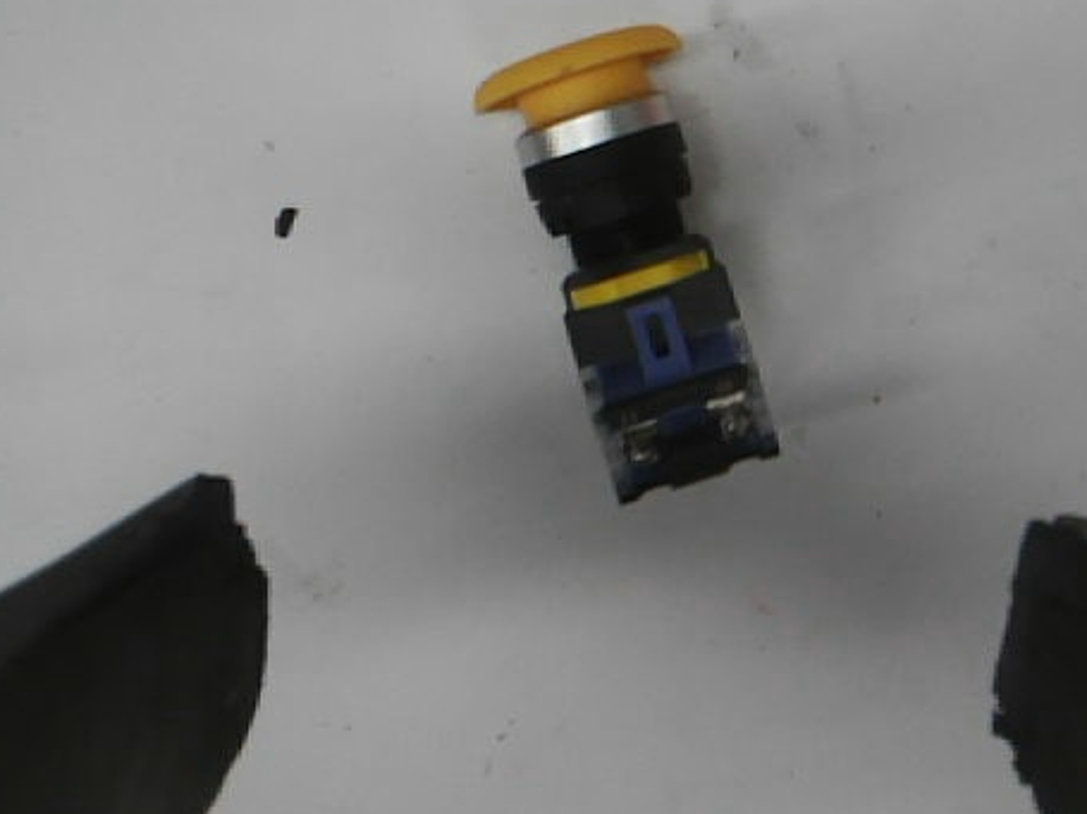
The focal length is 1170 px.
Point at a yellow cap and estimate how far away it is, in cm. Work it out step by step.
Location: (574, 79)
Opposite edges: (476, 109), (680, 47)
Apparent size = √((680 - 476)² + (109 - 47)²) = 213 px
Real size ≈ 3.6 cm
Depth = focal length · real size / apparent size = 1170 · 3.6 / 213 = 19.8 cm
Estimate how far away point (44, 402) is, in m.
0.22
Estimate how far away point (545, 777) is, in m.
0.23
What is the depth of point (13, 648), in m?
0.07
